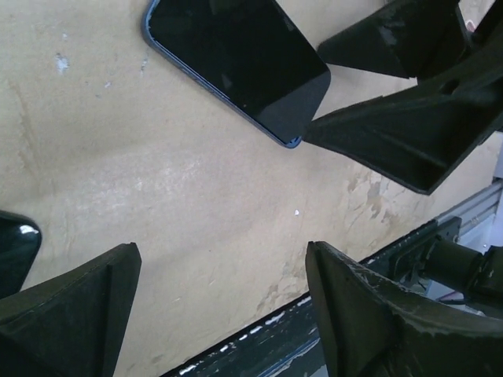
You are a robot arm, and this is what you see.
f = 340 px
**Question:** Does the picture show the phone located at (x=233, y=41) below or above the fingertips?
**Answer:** Above.

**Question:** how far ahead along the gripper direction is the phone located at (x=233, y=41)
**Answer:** Approx. 4.9 in.

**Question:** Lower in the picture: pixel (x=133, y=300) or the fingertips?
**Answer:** Pixel (x=133, y=300).

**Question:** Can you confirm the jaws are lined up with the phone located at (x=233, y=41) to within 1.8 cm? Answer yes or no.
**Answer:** No

